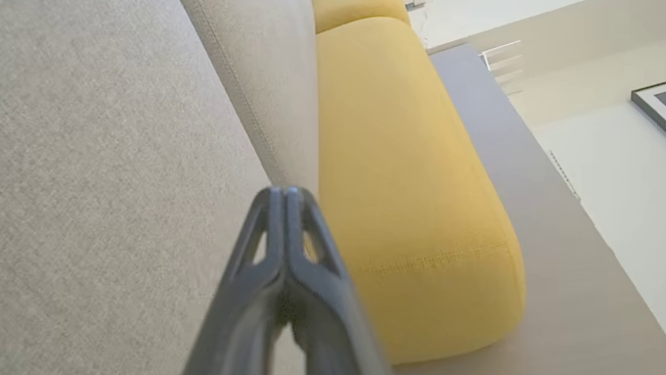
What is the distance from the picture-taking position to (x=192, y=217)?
30.0 cm

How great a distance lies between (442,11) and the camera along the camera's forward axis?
2.258 m

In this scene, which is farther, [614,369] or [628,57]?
[628,57]

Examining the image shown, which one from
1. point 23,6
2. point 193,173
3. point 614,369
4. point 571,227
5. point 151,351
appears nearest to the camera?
point 23,6

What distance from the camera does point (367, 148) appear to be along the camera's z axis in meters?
1.073

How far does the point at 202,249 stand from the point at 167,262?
0.141 ft

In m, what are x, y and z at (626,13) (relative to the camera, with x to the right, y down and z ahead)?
(1.168, -0.697, 1.970)

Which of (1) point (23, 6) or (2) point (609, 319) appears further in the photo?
(2) point (609, 319)

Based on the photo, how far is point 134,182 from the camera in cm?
24.7

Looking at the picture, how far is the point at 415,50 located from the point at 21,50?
1367 mm

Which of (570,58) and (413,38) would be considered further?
(570,58)

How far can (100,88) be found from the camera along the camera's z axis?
0.777ft

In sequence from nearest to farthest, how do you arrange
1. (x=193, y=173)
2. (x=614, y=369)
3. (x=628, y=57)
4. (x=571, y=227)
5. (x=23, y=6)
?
(x=23, y=6), (x=193, y=173), (x=614, y=369), (x=571, y=227), (x=628, y=57)

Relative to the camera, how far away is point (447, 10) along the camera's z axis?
2.261 metres

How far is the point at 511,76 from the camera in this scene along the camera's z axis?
207.5cm

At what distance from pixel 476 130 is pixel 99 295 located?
146.0 centimetres

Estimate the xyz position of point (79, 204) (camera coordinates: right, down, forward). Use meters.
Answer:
(-0.114, 0.008, 0.204)

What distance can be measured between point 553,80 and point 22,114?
218.3 centimetres

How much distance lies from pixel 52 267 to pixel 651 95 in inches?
80.69

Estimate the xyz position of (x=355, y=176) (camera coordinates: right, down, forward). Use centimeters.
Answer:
(4.5, -2.3, 101.3)

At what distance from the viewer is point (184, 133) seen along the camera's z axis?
32.0 centimetres

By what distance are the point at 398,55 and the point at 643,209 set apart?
829 millimetres

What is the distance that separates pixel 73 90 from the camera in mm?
216
